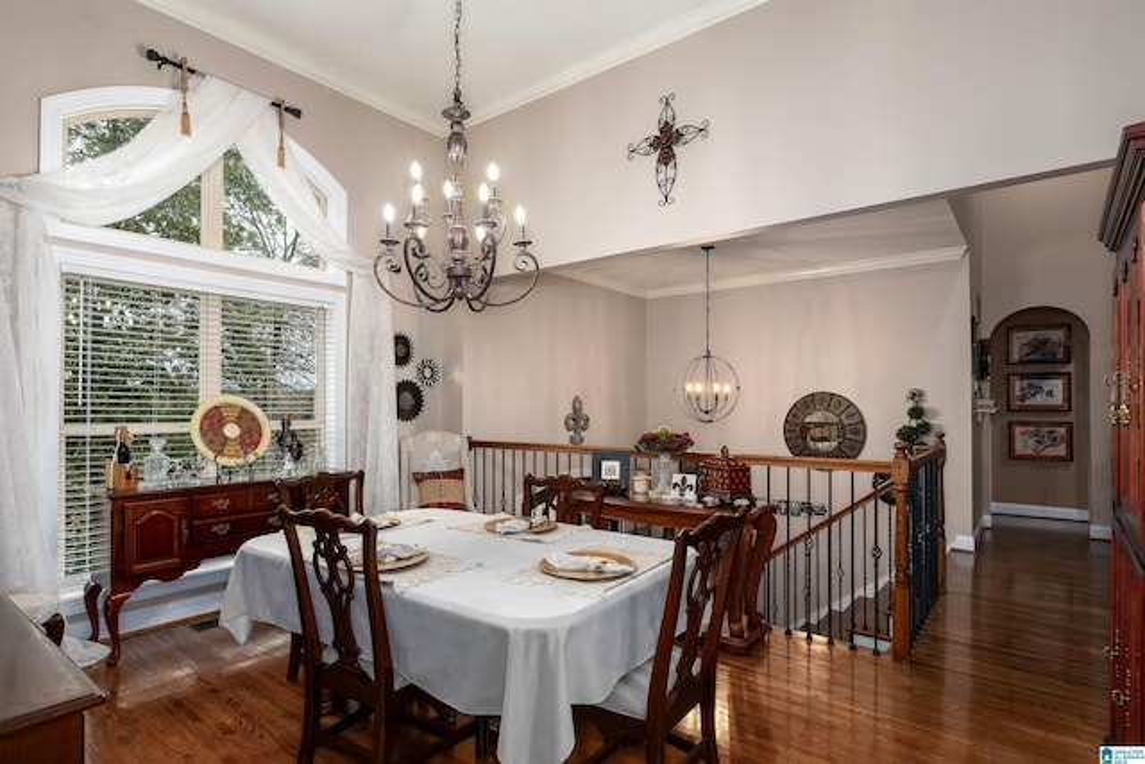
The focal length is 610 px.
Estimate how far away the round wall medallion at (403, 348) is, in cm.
497.3
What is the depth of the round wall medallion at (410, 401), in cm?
503.5
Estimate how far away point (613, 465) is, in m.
4.16
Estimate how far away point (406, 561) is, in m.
2.21
